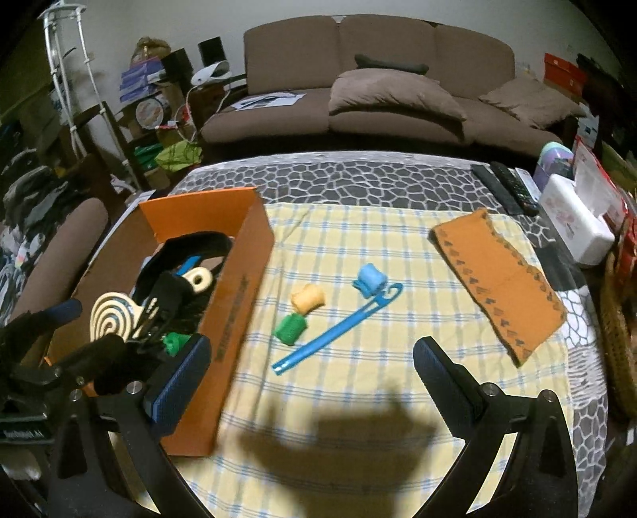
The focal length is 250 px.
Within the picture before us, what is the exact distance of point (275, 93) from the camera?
3.568 ft

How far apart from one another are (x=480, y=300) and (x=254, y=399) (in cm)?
27.4

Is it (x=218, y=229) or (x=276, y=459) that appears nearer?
(x=276, y=459)

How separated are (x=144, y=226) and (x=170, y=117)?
1.414m

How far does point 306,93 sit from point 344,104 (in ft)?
1.231

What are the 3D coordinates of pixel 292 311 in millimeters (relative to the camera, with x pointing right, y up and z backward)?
(-23, -54, -278)

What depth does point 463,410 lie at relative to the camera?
0.191ft

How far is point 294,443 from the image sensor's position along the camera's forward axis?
184 millimetres

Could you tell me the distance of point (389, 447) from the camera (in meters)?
0.169

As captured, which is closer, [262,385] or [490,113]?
[262,385]

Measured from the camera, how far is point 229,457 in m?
0.171

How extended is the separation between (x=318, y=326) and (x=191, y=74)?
1884mm

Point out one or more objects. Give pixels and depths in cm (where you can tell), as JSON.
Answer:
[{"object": "orange folded cloth", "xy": [497, 279], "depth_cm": 25.0}, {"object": "chair", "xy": [59, 247]}, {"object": "blue roller", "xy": [370, 279], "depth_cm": 26.9}, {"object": "yellow roller", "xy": [306, 299], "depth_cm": 26.5}, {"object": "brown sofa", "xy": [388, 125], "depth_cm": 79.1}, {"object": "green roller", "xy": [290, 329], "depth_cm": 24.7}]

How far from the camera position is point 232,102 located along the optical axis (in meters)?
1.104

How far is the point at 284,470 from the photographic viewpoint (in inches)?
6.51

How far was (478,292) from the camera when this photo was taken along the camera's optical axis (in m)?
0.249

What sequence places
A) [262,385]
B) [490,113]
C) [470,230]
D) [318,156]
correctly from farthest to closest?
[490,113], [318,156], [470,230], [262,385]

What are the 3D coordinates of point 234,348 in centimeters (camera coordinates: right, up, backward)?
(-8.0, -8.5, -23.2)
